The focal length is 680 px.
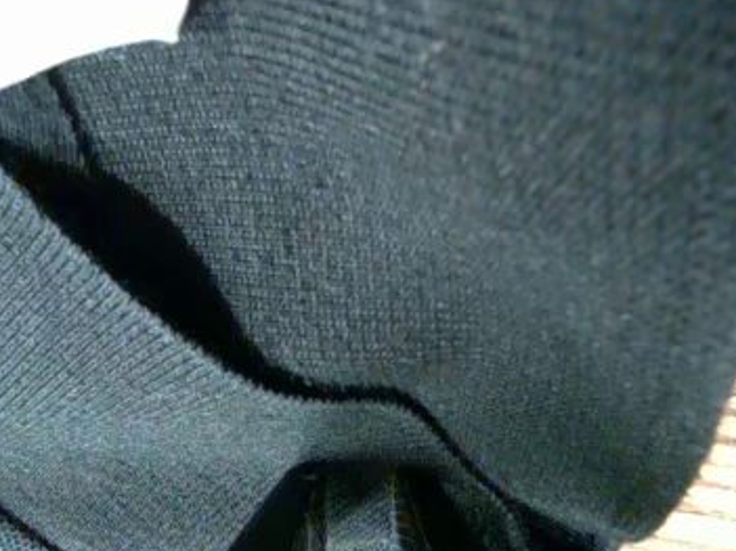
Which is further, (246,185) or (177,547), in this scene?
(177,547)

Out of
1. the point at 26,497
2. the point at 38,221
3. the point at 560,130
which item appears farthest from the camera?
the point at 26,497

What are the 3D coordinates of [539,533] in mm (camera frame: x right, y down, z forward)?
(24, 36, 96)

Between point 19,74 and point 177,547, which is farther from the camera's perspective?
point 177,547

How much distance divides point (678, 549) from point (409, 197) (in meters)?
0.070

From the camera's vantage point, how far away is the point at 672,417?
0.073 meters

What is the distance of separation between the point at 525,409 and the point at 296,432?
0.095 ft

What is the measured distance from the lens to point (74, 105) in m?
0.073

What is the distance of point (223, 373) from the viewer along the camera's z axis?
8.3 cm

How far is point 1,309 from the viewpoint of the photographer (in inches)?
3.28

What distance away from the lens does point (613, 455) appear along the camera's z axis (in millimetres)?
80

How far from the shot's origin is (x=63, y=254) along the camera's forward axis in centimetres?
7.9

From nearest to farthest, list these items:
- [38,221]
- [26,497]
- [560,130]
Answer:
[560,130] → [38,221] → [26,497]

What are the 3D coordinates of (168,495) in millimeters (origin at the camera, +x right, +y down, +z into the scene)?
(-30, 33, 103)

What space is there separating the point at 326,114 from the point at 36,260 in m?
0.041

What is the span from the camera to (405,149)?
63mm

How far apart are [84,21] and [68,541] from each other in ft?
0.289

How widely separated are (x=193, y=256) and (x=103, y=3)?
3.0cm

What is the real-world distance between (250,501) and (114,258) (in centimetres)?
4.1

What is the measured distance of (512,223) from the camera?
2.46 inches

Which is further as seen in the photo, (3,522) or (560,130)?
(3,522)

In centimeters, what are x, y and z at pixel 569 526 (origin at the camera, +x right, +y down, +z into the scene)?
(2.7, 3.4, 9.2)

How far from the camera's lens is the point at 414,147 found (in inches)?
2.44
